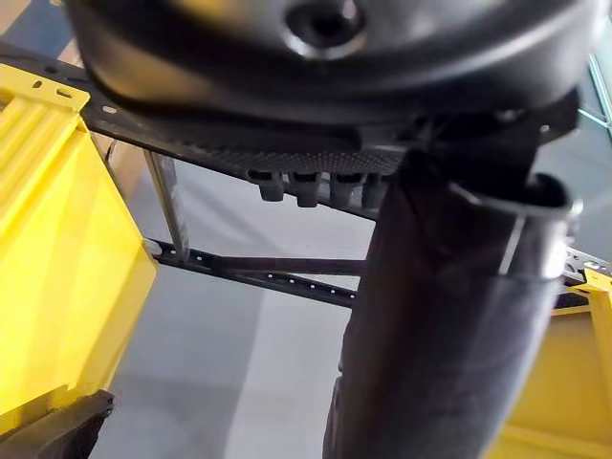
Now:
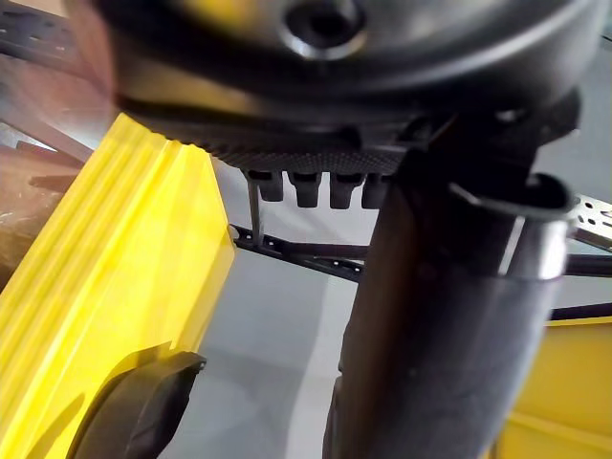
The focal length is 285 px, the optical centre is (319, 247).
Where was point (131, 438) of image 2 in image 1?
out of view
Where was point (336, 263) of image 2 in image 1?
[270, 276]
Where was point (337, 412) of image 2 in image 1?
on the gripper
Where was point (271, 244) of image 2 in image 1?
[199, 259]
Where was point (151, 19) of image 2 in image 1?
on the gripper
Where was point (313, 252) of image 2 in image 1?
[246, 267]
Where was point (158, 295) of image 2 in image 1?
[44, 327]
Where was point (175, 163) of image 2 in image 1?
[57, 182]
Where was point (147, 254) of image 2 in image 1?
[24, 284]
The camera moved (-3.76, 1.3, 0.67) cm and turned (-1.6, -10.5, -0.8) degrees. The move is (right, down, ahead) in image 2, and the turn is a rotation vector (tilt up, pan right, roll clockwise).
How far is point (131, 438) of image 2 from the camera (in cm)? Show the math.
In image 1: out of view, so can't triangulate
Depth ≈ 24.9 cm
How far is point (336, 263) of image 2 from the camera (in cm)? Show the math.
In image 1: (270, 276)
Lens distortion: small
With the camera's turn undone = (270, 276) rotated by (1.6, 10.5, 0.8) degrees = (322, 267)
Parallax in x = 322 - 336 = -14 px
Pixels from centre = 322 - 319 = 3 px
Depth = (focal length × move right - pixels from centre × move ahead) / parallax = (285 × (-3.76) - 3 × 0.67) / (-14) = (-1071.6 - 2.01) / (-14) = -1073.61 / (-14) = 76.7 cm
